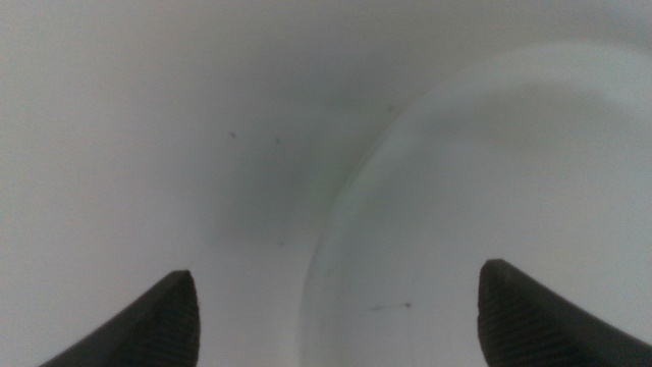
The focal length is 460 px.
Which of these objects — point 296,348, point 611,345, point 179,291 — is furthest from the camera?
point 296,348

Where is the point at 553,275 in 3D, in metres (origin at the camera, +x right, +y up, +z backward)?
(0.083, -0.033, -0.172)

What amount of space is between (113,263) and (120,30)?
0.227 ft

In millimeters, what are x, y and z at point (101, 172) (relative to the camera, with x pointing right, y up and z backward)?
(-68, 4, -136)

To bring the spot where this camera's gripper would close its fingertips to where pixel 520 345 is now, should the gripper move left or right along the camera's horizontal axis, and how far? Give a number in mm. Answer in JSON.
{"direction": "right", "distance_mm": 36}

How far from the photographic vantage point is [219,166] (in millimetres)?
144

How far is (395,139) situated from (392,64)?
0.025 m

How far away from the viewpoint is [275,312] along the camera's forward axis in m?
0.149

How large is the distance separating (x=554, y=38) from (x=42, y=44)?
0.548ft

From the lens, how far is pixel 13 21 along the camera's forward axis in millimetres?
130

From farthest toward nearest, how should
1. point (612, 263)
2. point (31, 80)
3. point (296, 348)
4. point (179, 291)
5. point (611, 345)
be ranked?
point (612, 263) > point (296, 348) > point (31, 80) > point (179, 291) > point (611, 345)

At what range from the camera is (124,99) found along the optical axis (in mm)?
137

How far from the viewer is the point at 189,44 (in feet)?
0.462

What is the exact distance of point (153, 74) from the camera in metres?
0.139

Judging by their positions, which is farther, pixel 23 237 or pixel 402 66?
pixel 402 66

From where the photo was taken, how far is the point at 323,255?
15.1 centimetres

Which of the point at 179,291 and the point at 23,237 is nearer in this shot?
the point at 179,291

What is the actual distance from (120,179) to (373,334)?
0.094 metres

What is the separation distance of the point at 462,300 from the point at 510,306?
2.57 inches

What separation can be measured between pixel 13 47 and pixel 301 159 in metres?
0.087

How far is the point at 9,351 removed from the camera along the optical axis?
132 mm

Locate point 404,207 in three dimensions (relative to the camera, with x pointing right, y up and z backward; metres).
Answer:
(0.025, -0.007, -0.156)

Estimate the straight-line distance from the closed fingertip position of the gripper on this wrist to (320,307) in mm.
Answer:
35

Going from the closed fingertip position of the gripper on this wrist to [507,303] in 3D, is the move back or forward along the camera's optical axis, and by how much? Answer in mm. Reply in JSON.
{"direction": "back", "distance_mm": 17}

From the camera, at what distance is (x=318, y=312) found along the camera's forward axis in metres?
0.151

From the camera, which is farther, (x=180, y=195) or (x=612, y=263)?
(x=612, y=263)

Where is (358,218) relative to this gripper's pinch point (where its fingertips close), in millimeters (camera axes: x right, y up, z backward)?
(5, 18, -33)
